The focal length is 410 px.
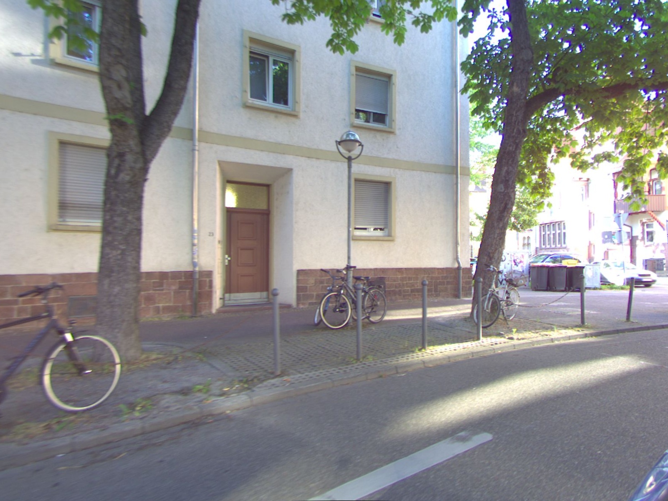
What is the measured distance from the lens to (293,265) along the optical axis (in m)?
10.5

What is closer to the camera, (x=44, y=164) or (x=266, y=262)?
(x=44, y=164)

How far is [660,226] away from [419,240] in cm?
3244

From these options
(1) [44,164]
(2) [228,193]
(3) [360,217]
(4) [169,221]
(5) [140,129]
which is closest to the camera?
(5) [140,129]

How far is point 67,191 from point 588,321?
10.7 meters

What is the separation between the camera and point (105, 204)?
17.4 ft

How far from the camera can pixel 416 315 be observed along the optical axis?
9.41m

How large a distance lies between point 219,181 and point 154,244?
2.03 m

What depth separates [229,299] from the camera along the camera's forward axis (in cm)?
1045

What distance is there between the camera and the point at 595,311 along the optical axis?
1023 cm

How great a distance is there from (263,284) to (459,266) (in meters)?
5.95

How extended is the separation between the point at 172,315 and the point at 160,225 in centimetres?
185

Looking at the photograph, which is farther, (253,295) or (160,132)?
(253,295)

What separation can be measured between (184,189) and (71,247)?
2.40m

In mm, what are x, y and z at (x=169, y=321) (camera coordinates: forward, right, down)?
(8469, -3315, 1369)

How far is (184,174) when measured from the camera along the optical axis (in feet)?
30.2

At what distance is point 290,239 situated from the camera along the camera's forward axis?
416 inches

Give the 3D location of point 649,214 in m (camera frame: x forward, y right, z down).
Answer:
(34.69, 27.02, -2.97)

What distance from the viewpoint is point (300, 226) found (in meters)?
10.6

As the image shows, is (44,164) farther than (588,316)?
No

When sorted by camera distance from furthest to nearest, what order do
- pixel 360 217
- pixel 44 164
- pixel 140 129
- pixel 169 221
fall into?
pixel 360 217
pixel 169 221
pixel 44 164
pixel 140 129

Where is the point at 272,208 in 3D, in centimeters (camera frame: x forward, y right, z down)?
(1084, -160, -104)

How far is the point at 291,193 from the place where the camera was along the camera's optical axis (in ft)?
34.7
